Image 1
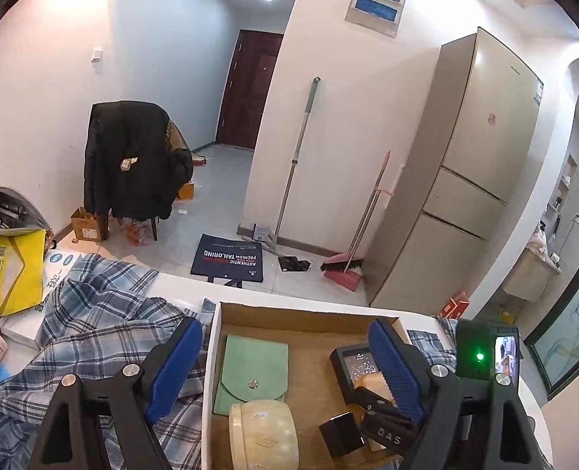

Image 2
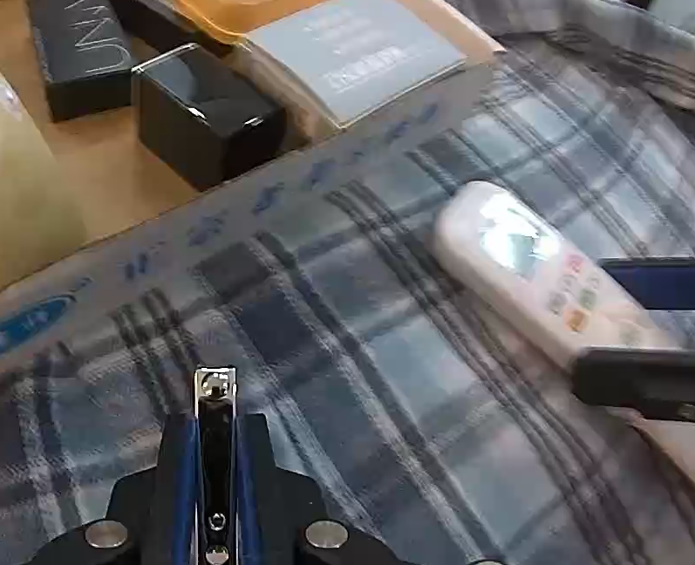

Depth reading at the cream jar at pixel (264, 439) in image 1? Its depth is about 0.12 meters.
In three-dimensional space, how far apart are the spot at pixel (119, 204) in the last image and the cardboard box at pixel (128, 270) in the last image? Around 0.04 meters, point to point.
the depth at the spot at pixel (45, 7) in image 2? The camera is 0.17 meters from the spot at pixel (45, 7) in image 2.
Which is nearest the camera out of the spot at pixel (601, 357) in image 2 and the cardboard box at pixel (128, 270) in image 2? The cardboard box at pixel (128, 270) in image 2 sits closer.
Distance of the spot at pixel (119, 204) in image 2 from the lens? Estimated at 0.15 meters.
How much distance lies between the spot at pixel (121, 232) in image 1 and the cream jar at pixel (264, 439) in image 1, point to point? Just about 1.79 meters.
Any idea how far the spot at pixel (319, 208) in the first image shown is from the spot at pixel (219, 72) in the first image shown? Looks like 3.02 meters.
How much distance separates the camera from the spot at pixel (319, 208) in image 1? Maybe 1.63 meters.
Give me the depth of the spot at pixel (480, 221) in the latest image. Around 0.17 meters.
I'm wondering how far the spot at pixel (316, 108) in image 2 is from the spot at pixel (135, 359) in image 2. Just about 0.08 meters.
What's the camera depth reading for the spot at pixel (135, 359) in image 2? Around 0.13 meters.
